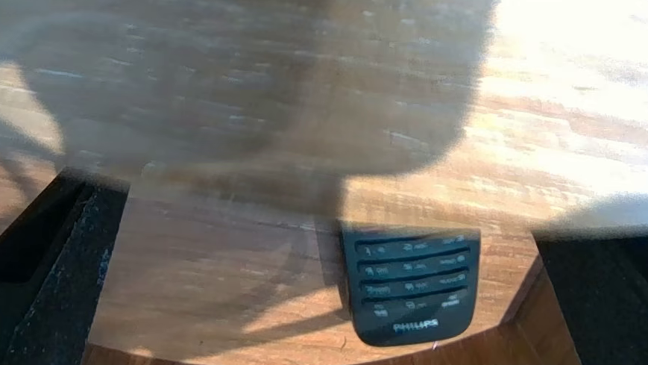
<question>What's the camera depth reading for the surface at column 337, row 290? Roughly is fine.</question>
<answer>Depth: 0.20 m.</answer>
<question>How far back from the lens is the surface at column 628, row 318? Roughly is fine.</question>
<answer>0.09 m or so.</answer>
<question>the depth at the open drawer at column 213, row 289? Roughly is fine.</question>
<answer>Looks like 0.20 m.</answer>
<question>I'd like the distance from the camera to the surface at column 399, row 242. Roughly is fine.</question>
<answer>About 0.17 m from the camera.</answer>
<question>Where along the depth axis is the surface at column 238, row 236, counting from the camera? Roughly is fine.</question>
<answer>About 0.18 m from the camera.</answer>
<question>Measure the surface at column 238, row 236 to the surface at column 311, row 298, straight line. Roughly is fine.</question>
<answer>~0.04 m</answer>
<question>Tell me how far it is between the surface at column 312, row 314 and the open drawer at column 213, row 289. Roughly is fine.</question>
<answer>It comes to 0.04 m.</answer>
